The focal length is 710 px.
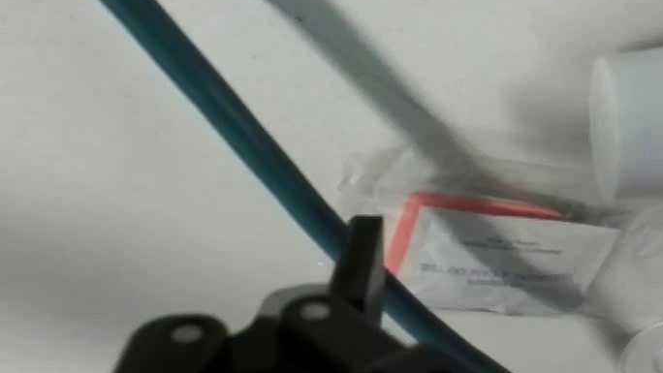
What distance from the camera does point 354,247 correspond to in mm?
140

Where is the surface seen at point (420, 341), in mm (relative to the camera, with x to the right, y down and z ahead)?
(23, 40, 185)

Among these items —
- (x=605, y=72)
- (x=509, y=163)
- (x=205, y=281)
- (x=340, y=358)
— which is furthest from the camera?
(x=205, y=281)

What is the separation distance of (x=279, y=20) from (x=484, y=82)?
0.179 ft

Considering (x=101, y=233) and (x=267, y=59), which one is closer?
(x=267, y=59)

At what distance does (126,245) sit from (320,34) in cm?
8.5

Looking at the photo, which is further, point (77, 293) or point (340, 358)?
point (77, 293)

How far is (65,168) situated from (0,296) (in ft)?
0.169

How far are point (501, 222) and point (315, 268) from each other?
0.191ft

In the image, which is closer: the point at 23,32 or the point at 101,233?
the point at 23,32

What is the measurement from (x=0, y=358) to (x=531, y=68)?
18.2 centimetres

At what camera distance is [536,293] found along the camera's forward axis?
0.225 metres

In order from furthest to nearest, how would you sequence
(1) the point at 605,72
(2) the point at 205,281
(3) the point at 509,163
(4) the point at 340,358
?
(2) the point at 205,281 > (3) the point at 509,163 > (1) the point at 605,72 > (4) the point at 340,358

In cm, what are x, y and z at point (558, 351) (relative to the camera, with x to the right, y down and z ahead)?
(8.1, 5.9, 24.6)

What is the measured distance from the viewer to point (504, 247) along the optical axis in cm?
20.8

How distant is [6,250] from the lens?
212 millimetres

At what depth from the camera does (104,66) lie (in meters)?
0.179

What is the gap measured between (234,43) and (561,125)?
0.295ft

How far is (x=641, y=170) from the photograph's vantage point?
157mm

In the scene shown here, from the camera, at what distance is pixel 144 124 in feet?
0.619

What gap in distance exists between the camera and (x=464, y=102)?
0.186 metres

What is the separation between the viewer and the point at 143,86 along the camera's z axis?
18.2 centimetres

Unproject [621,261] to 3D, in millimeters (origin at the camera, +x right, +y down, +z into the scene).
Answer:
(95, 25, 222)
